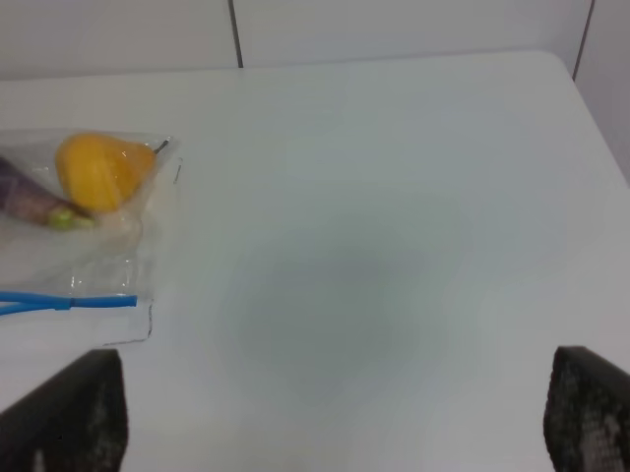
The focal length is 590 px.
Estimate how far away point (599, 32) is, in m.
0.623
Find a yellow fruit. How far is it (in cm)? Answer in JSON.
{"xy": [101, 167], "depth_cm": 48.7}
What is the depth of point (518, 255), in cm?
45.2
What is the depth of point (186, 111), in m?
0.608
